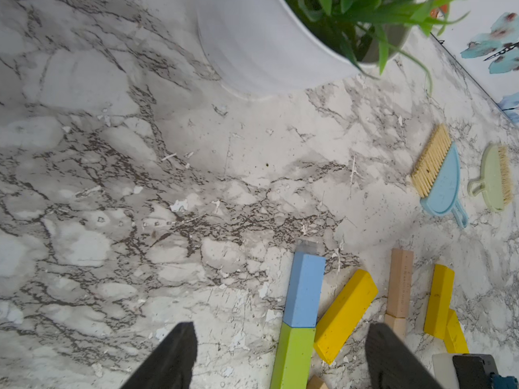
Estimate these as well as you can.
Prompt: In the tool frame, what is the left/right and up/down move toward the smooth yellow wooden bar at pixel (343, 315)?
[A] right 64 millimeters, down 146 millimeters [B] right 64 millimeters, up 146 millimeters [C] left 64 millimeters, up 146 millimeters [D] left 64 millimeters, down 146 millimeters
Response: [A] right 64 millimeters, down 146 millimeters

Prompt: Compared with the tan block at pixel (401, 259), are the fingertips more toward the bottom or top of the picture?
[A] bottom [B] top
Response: [A] bottom

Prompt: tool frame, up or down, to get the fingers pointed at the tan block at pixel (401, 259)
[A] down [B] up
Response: [A] down

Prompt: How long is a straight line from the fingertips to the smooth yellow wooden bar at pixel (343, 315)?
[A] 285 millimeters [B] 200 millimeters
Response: [B] 200 millimeters

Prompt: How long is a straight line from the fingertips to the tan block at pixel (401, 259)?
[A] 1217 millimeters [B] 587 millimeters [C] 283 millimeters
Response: [C] 283 millimeters

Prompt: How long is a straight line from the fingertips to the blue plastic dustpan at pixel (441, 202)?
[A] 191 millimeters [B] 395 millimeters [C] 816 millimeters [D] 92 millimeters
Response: [B] 395 millimeters

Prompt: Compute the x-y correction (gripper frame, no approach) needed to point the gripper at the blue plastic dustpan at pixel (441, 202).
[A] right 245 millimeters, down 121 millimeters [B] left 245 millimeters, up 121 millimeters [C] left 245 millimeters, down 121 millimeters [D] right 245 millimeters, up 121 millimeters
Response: [A] right 245 millimeters, down 121 millimeters

